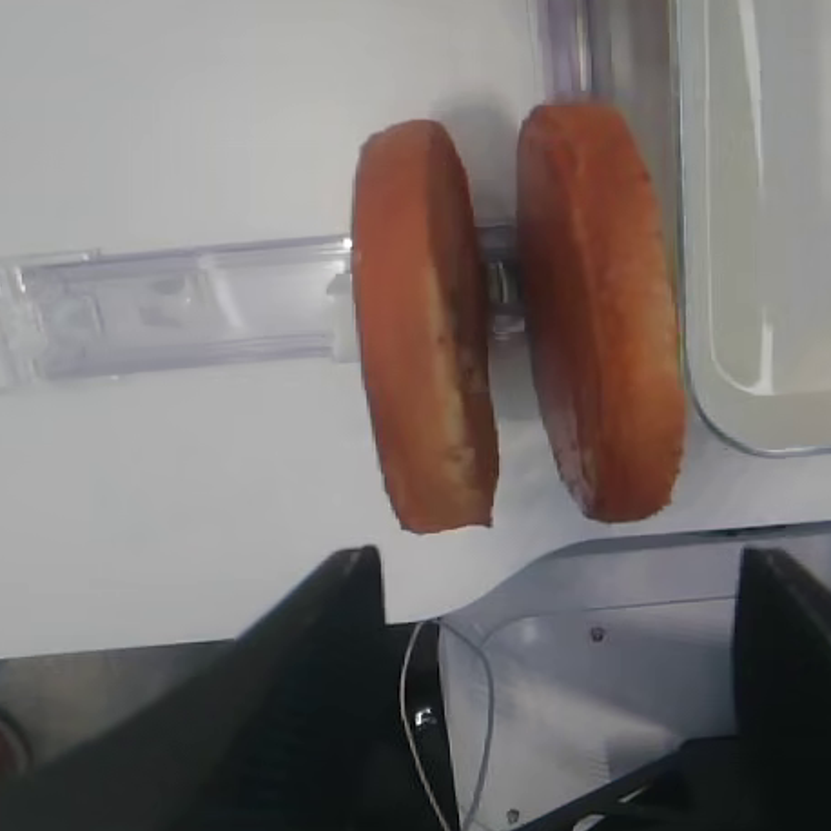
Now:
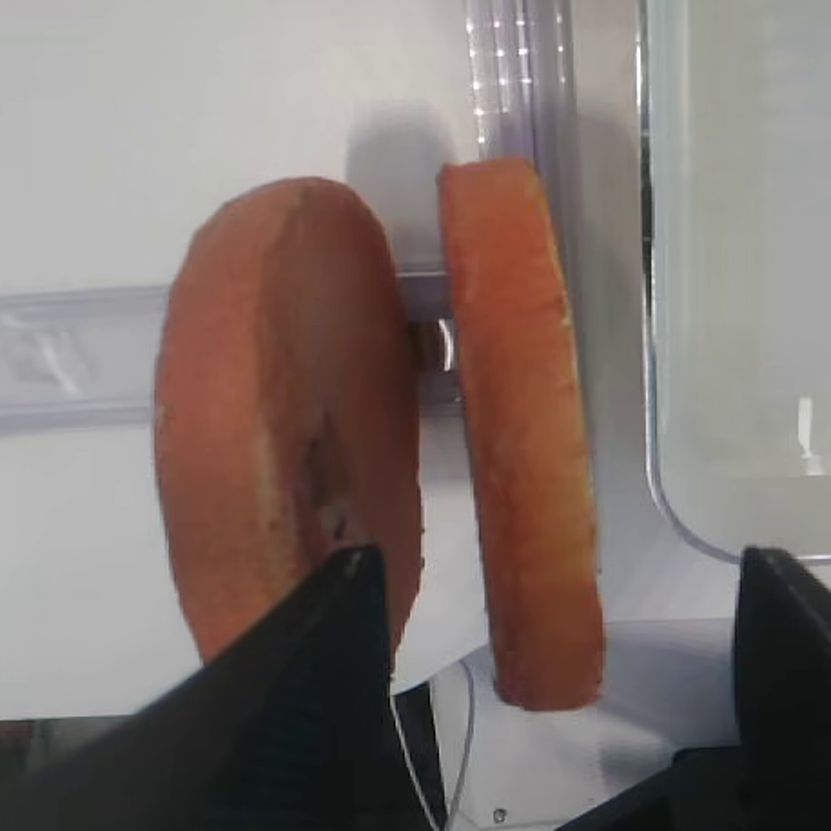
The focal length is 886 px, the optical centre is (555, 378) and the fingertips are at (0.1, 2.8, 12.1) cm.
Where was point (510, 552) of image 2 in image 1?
[618, 348]
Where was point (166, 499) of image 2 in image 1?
[361, 324]
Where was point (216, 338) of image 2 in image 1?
[396, 205]
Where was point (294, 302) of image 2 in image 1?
[439, 193]
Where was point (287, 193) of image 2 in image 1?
[422, 125]
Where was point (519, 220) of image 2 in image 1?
[607, 127]
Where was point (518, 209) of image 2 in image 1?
[604, 120]
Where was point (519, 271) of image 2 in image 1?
[613, 156]
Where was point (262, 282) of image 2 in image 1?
[425, 171]
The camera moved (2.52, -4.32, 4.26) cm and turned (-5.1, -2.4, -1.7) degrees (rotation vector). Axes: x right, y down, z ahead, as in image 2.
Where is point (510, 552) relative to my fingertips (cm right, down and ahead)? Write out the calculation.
Match in image 1: (618, 348)
Lens distortion: small
With the camera's turn undone = (618, 348) rotated by (5.1, 2.4, 1.7) degrees = (658, 271)
Parallax in y = 271 - 552 = -281 px
Pixels from centre = 271 - 378 = -107 px
Depth = (focal length × move down - pixels from centre × move ahead) / parallax = (886 × (-4.32) - (-107) × 4.26) / (-281) = (-3827.52 - (-455.82)) / (-281) = -3371.7 / (-281) = 12.0 cm
Right of the camera = (x - centre x) × depth / focal length = (510 - 555) × 12.0 / 886 = -0.6 cm
Down from the camera = (y - centre y) × depth / focal length = (552 - 378) × 12.0 / 886 = 2.4 cm
Offset = (right, down, depth) - fingertips = (-0.6, 2.4, 12.0) - (0.1, 2.8, 12.1) = (-0.7, -0.4, -0.1) cm
Would closing now pinch that exact spot? yes
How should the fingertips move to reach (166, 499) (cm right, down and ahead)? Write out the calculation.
Match in image 1: (361, 324)
Lens distortion: small
With the camera's turn undone = (361, 324) rotated by (5.1, 2.4, 1.7) degrees = (401, 240)
Parallax in y = 240 - 499 = -259 px
Pixels from centre = 240 - 378 = -138 px
Depth = (focal length × move down - pixels from centre × move ahead) / parallax = (886 × (-4.32) - (-138) × 4.26) / (-259) = (-3827.52 - (-587.88)) / (-259) = -3239.64 / (-259) = 12.5 cm
Right of the camera = (x - centre x) × depth / focal length = (166 - 555) × 12.5 / 886 = -5.5 cm
Down from the camera = (y - centre y) × depth / focal length = (499 - 378) × 12.5 / 886 = 1.7 cm
Offset = (right, down, depth) - fingertips = (-5.5, 1.7, 12.5) - (0.1, 2.8, 12.1) = (-5.6, -1.1, 0.4) cm
Would closing now pinch that exact spot? no
